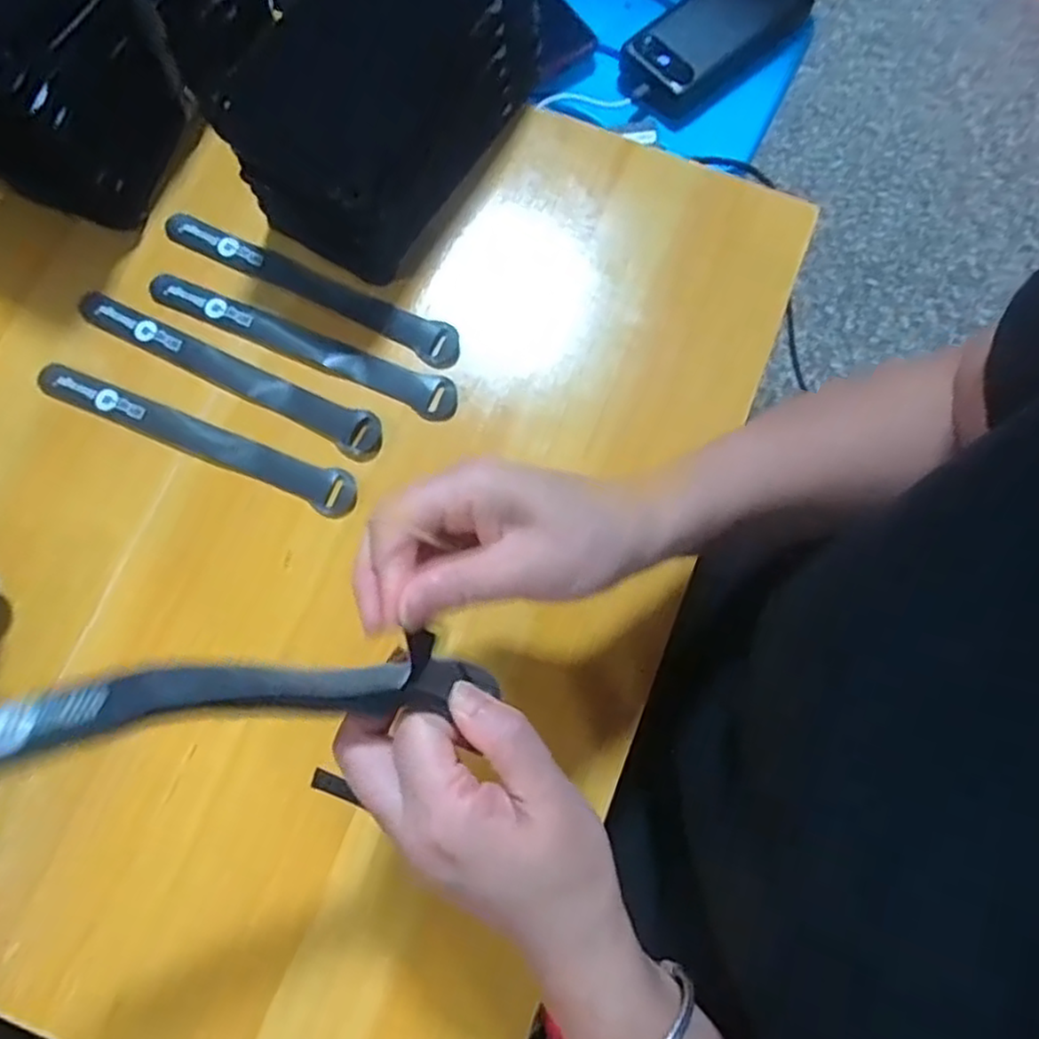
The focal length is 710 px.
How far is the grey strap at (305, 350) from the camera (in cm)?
42.6
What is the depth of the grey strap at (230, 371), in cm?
42.2
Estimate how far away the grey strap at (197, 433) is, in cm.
41.3
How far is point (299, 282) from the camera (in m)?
0.43
